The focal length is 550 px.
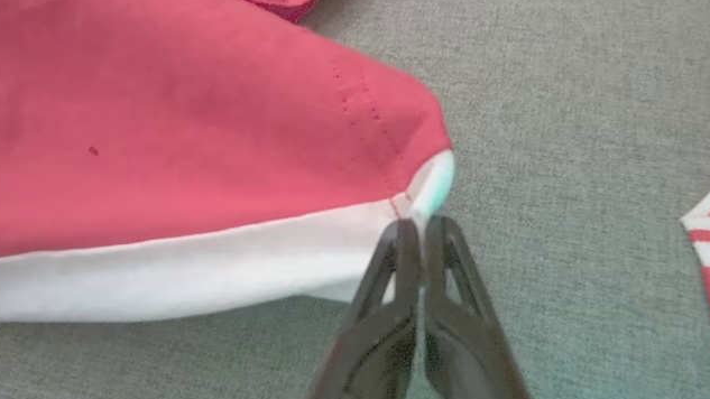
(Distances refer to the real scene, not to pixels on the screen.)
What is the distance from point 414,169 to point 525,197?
0.049 metres

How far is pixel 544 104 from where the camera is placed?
0.585ft

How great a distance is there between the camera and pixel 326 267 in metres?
0.129

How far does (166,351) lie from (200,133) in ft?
0.199

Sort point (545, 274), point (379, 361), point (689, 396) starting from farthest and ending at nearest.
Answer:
point (545, 274)
point (689, 396)
point (379, 361)

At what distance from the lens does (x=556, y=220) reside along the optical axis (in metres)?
0.155

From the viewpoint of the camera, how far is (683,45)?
0.601ft

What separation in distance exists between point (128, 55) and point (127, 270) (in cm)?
6.2

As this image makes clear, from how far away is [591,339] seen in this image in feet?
0.446

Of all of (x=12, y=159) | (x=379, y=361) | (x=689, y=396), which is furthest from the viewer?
(x=12, y=159)

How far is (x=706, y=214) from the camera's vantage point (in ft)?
0.473

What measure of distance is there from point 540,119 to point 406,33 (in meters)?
0.066

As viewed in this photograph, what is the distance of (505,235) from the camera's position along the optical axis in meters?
0.156

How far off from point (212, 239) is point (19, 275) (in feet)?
0.194

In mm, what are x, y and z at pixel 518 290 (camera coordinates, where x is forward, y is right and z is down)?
(146, 44, 25)

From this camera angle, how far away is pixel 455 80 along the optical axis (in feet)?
0.628

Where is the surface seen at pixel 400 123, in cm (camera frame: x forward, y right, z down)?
(13.2, 1.1, -1.8)

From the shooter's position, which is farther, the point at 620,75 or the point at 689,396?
the point at 620,75

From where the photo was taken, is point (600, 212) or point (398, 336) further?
point (600, 212)

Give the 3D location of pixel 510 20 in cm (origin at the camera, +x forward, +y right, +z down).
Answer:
(20.5, 5.9, -6.8)

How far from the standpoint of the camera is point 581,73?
18.4 centimetres

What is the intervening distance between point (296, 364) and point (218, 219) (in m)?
0.044

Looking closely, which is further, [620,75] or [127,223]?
[620,75]
